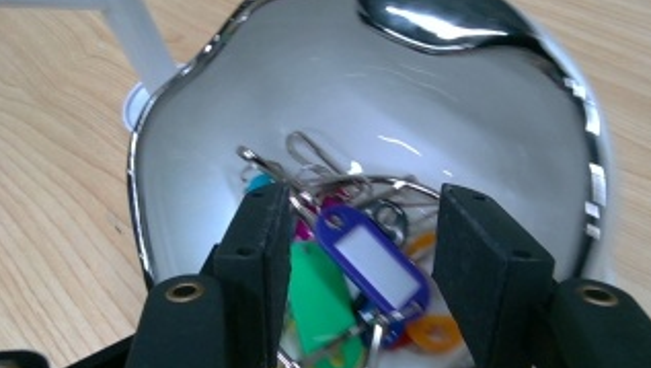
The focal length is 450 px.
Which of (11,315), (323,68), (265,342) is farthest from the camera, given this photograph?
(11,315)

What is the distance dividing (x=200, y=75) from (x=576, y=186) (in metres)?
0.116

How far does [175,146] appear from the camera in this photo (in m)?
0.149

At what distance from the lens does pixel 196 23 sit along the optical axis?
1.012 feet

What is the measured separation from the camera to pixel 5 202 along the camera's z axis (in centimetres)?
24.3

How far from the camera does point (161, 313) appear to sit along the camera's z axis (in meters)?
0.065

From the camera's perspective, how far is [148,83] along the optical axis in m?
0.229

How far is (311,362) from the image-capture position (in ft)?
0.467

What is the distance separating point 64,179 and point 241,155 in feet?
0.442

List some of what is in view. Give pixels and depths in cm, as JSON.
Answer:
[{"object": "green tag", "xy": [319, 295], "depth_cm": 14.8}, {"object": "blue tag", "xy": [370, 260], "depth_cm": 14.5}, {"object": "upright post", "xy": [124, 11], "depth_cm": 19.5}, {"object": "shiny silver bowl", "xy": [202, 122], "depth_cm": 15.7}, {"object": "orange tag", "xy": [434, 332], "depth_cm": 14.6}]

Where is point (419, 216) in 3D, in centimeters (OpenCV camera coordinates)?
(3.6, 1.3, 17.1)

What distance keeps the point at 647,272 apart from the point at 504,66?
131 mm

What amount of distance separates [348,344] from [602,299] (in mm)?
90

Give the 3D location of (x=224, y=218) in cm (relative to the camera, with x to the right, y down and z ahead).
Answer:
(-3.8, 1.3, 16.9)

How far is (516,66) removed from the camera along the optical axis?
0.341ft

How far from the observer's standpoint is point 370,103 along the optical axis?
0.563 ft

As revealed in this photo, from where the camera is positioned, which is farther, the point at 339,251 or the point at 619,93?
the point at 619,93

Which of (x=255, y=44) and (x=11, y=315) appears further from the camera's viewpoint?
(x=11, y=315)
